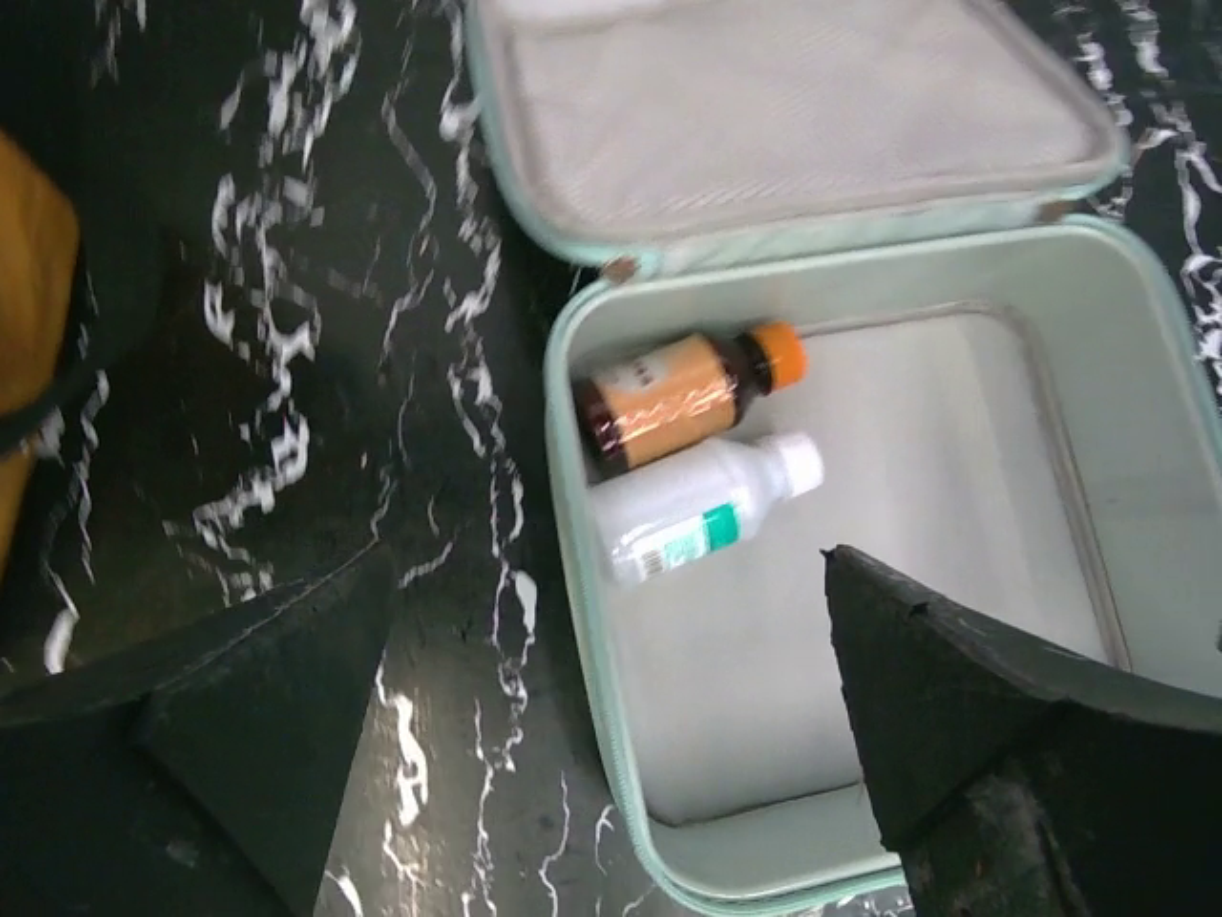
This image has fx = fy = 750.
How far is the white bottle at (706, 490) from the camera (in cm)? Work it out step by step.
Actual size ≈ 4.2 cm
Edge pixels: (690, 449), (728, 545)
Size in the image = √((728 - 690)² + (545 - 449)²) = 103 px
Distance from the camera = focal length × actual size / size in the image = 750 × 4.2 / 103 = 30.6 cm
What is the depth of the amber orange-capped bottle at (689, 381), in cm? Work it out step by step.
Actual size ≈ 4.1 cm
Edge pixels: (674, 342), (710, 434)
Size in the image = √((710 - 674)² + (434 - 342)²) = 99 px
Distance from the camera = focal length × actual size / size in the image = 750 × 4.1 / 99 = 31.1 cm
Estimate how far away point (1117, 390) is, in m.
0.328
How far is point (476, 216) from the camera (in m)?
0.363
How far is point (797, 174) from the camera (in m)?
0.279
